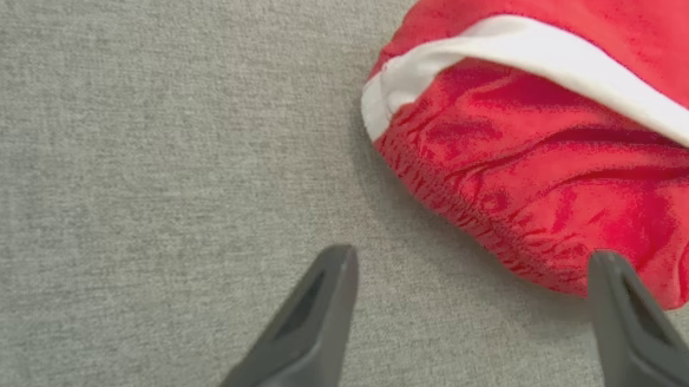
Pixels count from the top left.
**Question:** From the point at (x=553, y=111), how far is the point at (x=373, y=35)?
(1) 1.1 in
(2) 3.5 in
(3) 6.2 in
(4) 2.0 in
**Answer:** 2

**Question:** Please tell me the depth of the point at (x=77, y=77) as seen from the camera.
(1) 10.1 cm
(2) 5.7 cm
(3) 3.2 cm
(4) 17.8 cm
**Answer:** 4

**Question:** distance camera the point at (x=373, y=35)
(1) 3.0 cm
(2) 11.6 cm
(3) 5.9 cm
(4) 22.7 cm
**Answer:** 4

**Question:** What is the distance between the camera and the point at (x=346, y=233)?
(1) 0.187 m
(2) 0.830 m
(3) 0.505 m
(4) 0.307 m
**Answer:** 1

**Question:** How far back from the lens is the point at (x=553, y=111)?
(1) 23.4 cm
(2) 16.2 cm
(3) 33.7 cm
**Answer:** 2

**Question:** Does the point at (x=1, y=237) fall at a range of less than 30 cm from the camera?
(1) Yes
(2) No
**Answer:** 1

